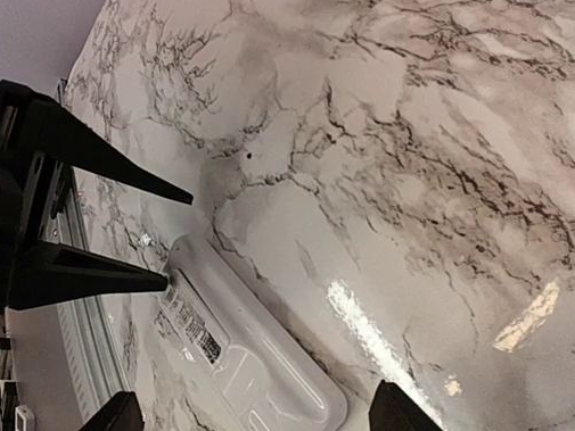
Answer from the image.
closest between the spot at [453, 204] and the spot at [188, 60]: the spot at [453, 204]
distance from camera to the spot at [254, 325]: 16.1 centimeters
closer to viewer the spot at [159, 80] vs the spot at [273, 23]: the spot at [273, 23]
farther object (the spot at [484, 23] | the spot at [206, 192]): the spot at [206, 192]
